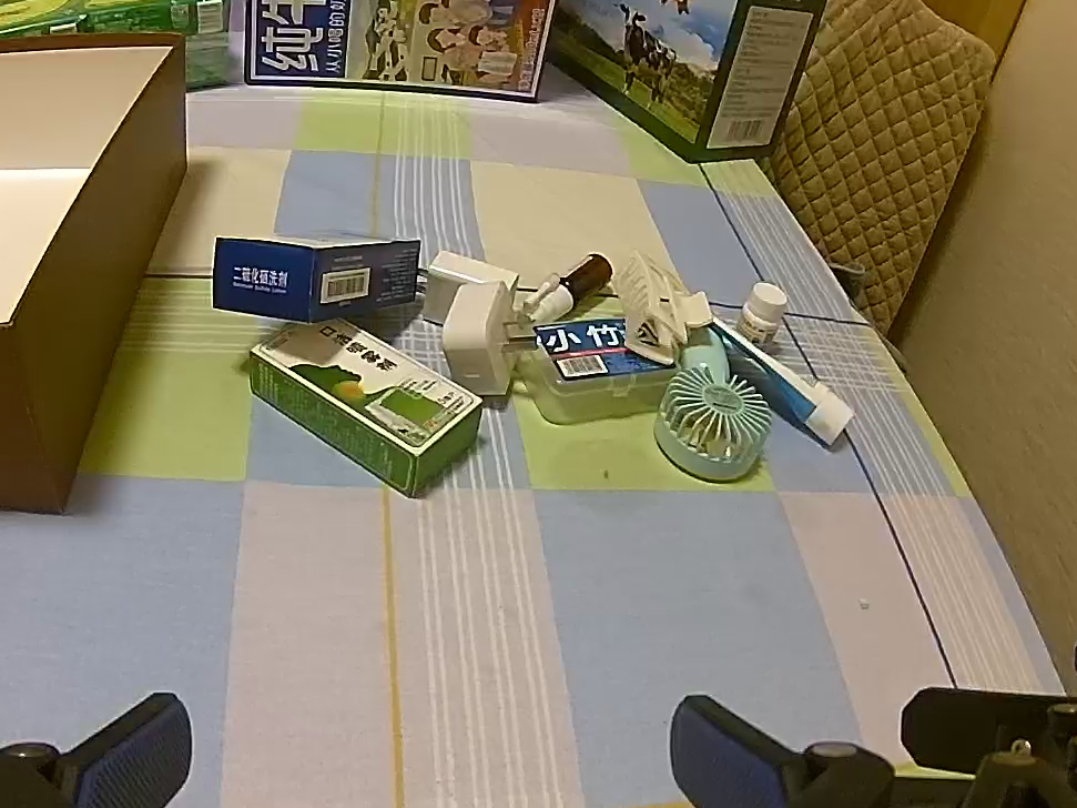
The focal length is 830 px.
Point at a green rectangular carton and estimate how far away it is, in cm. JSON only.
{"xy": [364, 403], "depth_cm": 40.8}
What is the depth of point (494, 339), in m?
0.436
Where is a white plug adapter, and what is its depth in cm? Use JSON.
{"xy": [480, 331], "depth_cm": 42.8}
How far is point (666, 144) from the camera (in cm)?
71.6
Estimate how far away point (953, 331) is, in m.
1.005
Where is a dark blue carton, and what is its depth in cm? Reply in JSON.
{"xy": [314, 275], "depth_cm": 38.9}
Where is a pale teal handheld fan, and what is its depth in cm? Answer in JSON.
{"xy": [713, 420], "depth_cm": 42.9}
